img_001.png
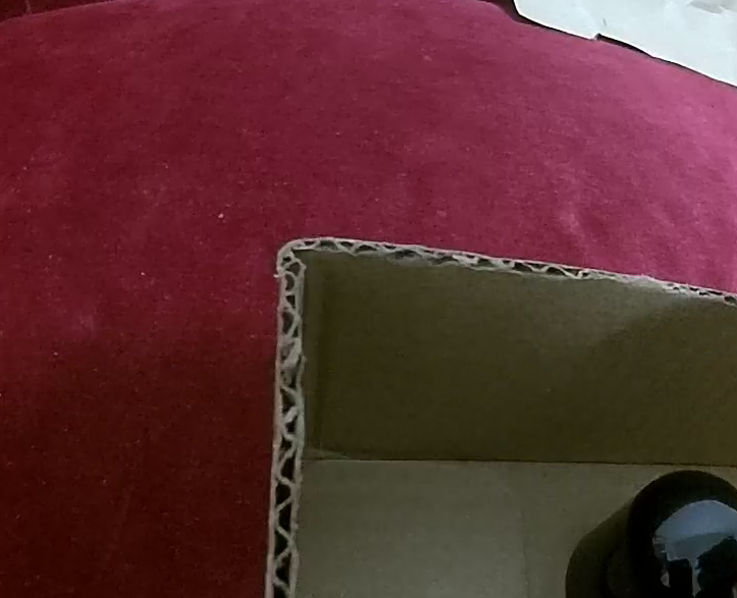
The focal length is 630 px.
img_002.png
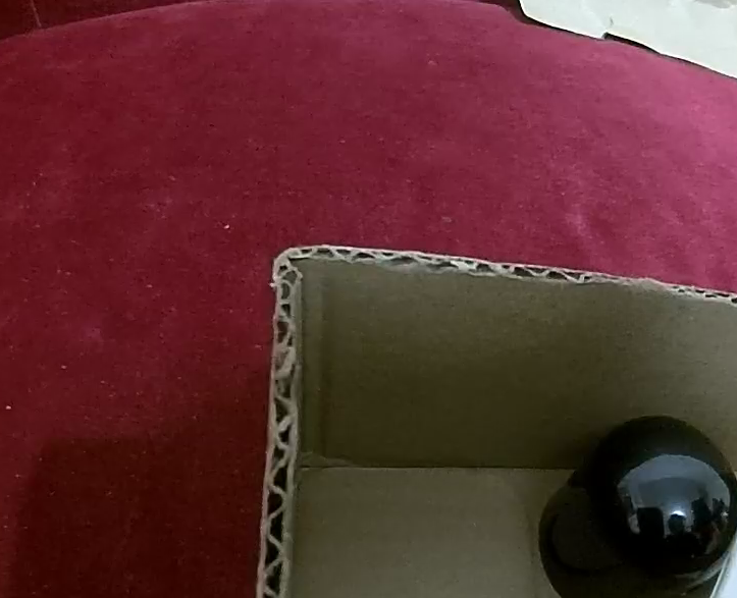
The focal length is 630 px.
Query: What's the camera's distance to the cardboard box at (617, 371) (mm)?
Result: 121 mm
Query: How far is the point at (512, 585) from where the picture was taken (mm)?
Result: 130 mm
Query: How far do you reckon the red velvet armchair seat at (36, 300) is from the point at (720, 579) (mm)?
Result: 204 mm
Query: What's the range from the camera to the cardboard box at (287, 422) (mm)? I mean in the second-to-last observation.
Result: 80 mm
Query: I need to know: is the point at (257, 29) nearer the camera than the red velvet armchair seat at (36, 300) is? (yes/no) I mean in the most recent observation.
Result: no
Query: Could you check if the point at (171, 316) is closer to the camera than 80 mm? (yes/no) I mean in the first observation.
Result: no
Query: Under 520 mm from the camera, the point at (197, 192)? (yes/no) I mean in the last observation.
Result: yes
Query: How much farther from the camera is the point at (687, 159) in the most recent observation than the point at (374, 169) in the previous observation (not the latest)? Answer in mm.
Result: 41 mm
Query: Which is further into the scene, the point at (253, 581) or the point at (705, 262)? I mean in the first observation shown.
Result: the point at (705, 262)
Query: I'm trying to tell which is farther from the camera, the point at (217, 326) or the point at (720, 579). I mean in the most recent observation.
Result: the point at (217, 326)
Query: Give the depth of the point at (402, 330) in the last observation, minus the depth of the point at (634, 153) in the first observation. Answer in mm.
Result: -160 mm
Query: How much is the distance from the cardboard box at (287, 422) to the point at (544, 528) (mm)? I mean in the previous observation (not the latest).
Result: 90 mm
